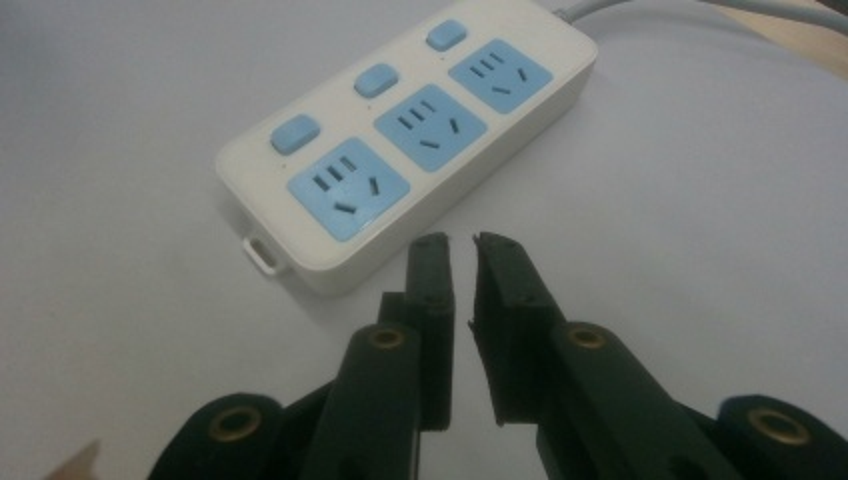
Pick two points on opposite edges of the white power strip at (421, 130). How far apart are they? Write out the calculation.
Physical size ≈ 17.7 cm
Opposite edges: (245, 244), (576, 31)
Size in pixels = √((576 − 245)² + (244 − 31)²) = 394 px
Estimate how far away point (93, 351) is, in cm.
16.1
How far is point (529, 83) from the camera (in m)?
0.186
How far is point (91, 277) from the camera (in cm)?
17.4
